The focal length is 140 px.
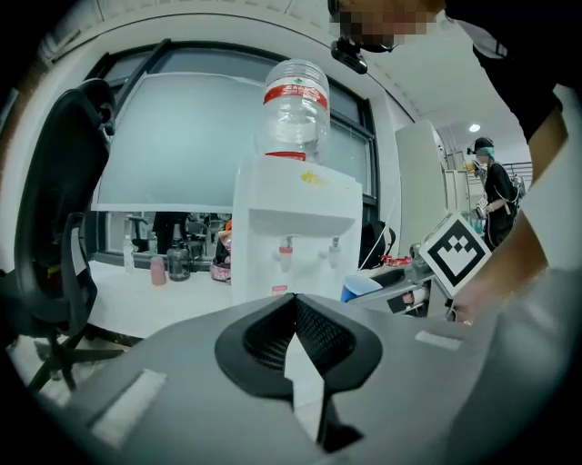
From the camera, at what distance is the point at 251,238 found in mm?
226

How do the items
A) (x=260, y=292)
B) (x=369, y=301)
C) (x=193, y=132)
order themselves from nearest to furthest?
(x=369, y=301) → (x=260, y=292) → (x=193, y=132)

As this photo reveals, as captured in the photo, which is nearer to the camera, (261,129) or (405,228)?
(261,129)

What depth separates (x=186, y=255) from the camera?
598 millimetres

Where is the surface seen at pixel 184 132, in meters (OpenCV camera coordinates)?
(-0.729, -0.659, 0.659)

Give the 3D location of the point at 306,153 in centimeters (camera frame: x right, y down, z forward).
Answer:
(3.6, -19.6, 32.6)

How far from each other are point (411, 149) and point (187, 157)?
1.860 meters

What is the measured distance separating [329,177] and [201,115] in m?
1.086

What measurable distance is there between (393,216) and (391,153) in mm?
681

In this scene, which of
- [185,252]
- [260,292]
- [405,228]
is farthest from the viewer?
[405,228]

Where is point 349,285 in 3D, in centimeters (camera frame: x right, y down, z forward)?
(10.2, 10.0, 22.7)

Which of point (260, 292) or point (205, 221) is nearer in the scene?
point (260, 292)

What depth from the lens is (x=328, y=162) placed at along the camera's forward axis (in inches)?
44.29

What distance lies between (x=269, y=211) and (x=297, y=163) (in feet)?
0.347

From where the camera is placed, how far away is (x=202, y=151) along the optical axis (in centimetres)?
73.1

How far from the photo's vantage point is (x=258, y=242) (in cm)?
23.3

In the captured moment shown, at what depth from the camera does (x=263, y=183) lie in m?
0.222

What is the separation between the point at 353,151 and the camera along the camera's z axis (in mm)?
1249

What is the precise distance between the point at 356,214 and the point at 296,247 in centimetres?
16.1

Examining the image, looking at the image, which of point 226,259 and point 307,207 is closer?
point 307,207

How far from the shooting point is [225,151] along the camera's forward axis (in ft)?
2.601

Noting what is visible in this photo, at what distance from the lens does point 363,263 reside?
2.920 ft

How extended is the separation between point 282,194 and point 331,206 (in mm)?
105
